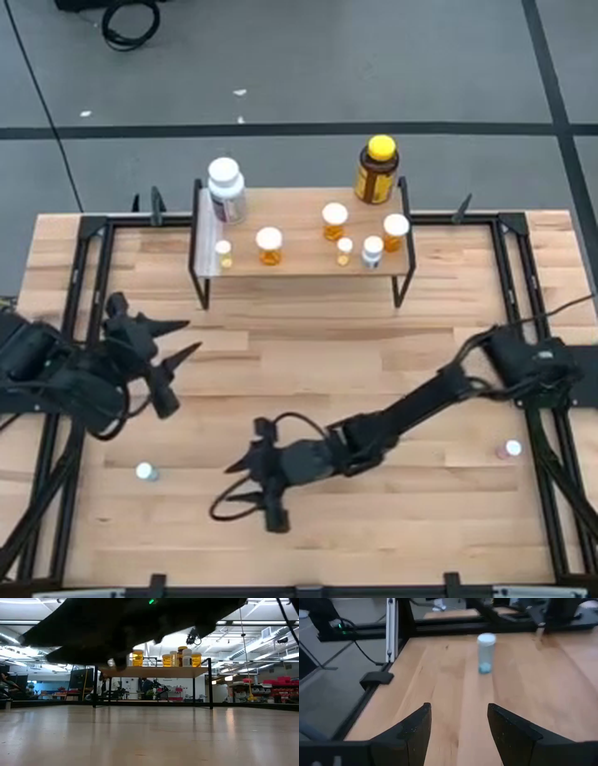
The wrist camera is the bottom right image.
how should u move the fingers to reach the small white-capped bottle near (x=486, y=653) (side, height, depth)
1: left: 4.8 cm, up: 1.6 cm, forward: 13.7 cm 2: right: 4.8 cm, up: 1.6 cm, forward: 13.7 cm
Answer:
2
